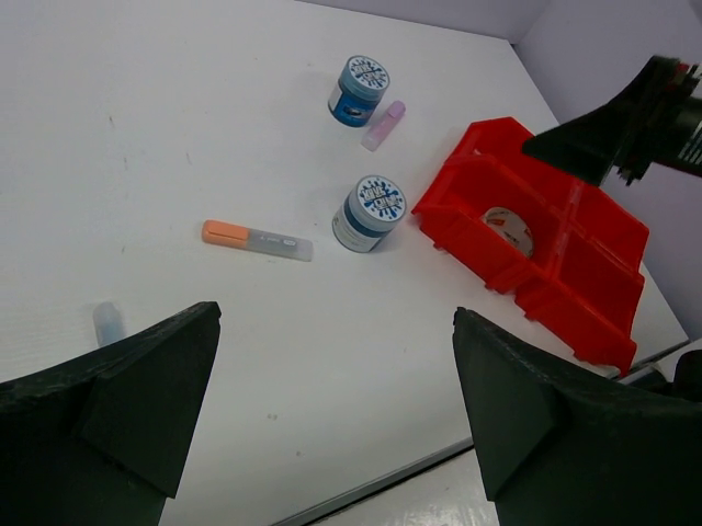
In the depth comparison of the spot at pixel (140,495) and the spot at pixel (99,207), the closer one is the spot at pixel (140,495).
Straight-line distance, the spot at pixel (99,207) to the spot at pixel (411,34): 64 cm.
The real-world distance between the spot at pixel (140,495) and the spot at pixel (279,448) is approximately 31 cm.
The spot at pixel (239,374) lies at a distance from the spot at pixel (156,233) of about 16 cm.
